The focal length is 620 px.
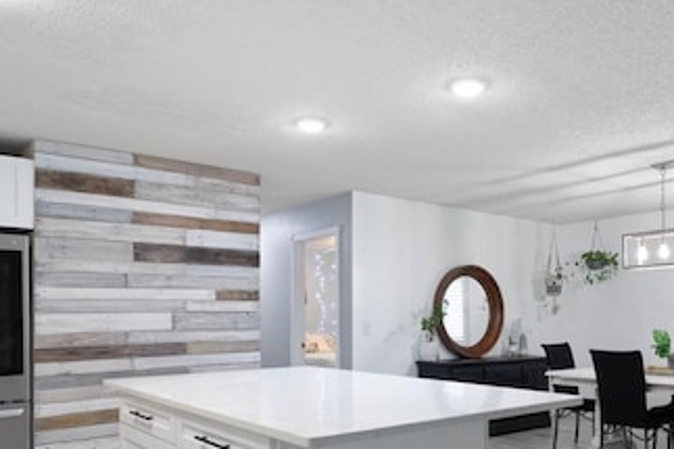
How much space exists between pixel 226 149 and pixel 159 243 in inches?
33.1

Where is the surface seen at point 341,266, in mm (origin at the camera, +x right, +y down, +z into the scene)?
(51, 419, 5885)

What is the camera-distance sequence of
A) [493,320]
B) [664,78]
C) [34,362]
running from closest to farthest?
[664,78], [34,362], [493,320]

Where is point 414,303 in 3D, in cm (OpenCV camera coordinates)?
(79, 82, 619)

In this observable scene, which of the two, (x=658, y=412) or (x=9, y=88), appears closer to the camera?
(x=9, y=88)

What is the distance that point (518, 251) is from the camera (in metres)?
7.29

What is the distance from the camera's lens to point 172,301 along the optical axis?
15.1 feet

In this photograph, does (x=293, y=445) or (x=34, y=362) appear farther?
(x=34, y=362)

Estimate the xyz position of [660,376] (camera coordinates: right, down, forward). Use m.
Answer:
(2.57, 1.21, 4.62)

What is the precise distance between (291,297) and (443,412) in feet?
15.9

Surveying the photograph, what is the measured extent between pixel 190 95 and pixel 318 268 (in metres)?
4.99

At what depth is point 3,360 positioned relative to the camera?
3890 millimetres

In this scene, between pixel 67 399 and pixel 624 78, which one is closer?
pixel 624 78

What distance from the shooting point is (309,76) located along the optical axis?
315cm

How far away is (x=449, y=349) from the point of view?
632 centimetres

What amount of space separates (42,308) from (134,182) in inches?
42.1

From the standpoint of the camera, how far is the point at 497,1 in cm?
240

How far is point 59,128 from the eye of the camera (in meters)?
4.07

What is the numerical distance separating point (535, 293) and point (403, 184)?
9.43 ft

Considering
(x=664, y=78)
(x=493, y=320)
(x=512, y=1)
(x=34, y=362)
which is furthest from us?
(x=493, y=320)

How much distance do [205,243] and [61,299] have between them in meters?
1.10

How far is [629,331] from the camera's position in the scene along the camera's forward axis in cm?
671

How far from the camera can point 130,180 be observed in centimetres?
458
